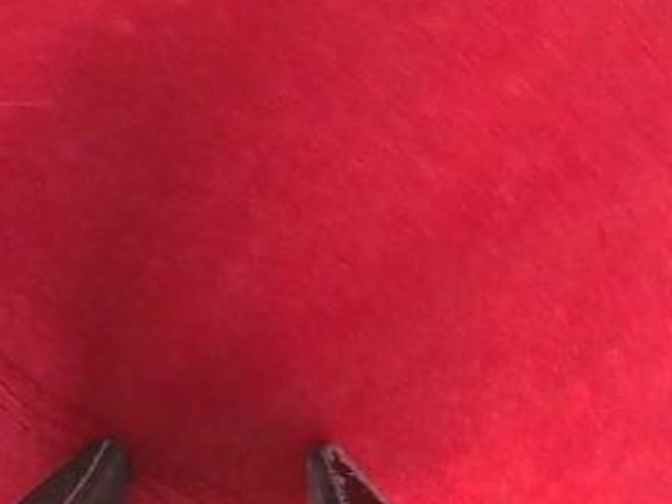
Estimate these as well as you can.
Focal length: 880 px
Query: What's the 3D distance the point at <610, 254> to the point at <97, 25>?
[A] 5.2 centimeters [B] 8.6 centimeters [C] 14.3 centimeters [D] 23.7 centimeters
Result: B
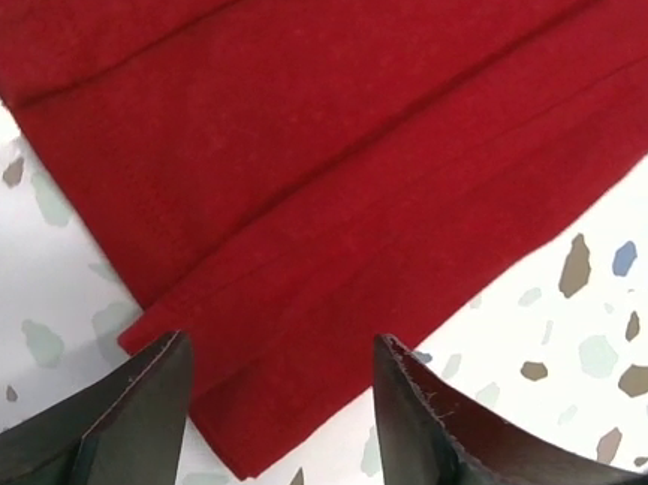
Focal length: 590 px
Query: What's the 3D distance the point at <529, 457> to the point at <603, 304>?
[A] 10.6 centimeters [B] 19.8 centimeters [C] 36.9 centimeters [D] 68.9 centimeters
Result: B
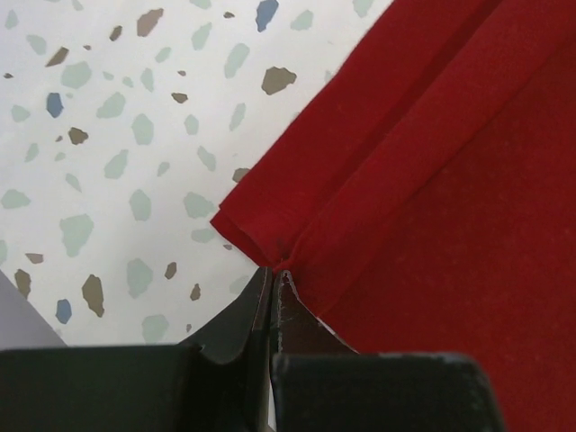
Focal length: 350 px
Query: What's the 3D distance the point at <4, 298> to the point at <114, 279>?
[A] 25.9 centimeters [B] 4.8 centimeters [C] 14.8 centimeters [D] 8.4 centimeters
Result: D
